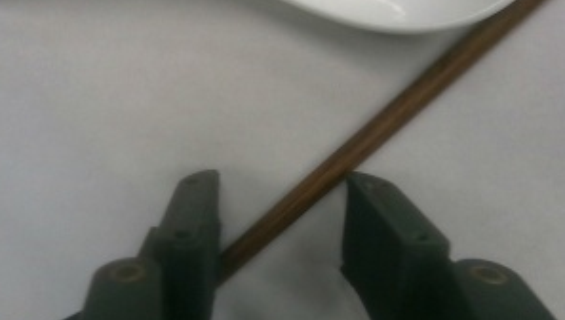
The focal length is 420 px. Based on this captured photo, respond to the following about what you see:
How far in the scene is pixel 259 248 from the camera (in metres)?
0.109

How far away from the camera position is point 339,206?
111 millimetres

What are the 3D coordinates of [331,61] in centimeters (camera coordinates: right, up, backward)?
(1.2, 2.5, -11.0)

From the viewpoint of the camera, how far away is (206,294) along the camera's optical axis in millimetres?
70

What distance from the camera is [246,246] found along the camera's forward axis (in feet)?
0.356

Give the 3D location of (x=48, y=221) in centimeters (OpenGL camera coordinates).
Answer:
(-6.2, -1.6, -10.3)

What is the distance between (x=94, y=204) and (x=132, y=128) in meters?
0.022

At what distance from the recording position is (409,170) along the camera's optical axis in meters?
0.113

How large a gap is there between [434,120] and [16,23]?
11.1cm

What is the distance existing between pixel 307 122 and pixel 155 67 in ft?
0.137

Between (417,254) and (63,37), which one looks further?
(63,37)

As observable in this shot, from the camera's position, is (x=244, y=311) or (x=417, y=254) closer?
(x=417, y=254)

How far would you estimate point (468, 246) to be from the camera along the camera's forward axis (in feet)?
0.376

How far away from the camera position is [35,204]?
103 millimetres

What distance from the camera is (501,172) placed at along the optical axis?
0.115m

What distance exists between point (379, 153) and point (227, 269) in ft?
0.166

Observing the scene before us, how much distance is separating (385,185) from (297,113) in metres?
0.032

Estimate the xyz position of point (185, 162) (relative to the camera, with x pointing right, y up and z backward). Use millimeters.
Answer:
(-25, -1, -107)

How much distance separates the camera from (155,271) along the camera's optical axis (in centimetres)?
6.4

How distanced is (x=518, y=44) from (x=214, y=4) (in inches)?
3.14
